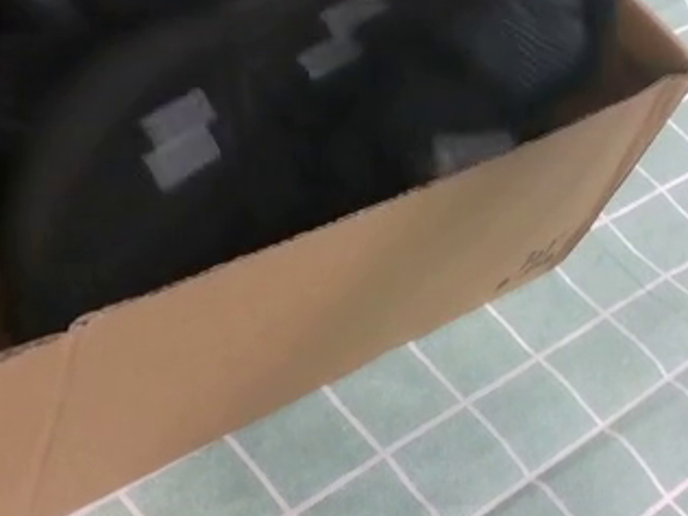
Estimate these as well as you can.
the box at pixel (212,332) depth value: 39 cm
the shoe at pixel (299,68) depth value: 45 cm
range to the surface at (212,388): 42 cm
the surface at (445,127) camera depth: 45 cm
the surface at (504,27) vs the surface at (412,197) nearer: the surface at (412,197)
